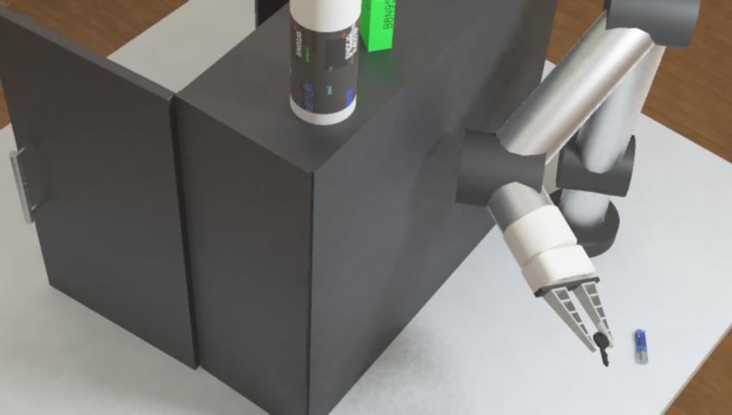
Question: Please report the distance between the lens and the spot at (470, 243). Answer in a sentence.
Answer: Seen from the camera, the spot at (470, 243) lies at a depth of 6.0 ft.

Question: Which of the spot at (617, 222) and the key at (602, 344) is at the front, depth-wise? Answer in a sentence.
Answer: In the depth comparison of the spot at (617, 222) and the key at (602, 344), the closer one is the key at (602, 344).

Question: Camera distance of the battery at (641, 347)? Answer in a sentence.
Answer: The battery at (641, 347) has a depth from the camera of 5.7 ft.

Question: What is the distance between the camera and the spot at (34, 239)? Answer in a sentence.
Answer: The z-distance from the camera to the spot at (34, 239) is 6.0 ft.

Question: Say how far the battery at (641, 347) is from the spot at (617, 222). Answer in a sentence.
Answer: As the crow flies, the battery at (641, 347) to the spot at (617, 222) is 0.7 ft.

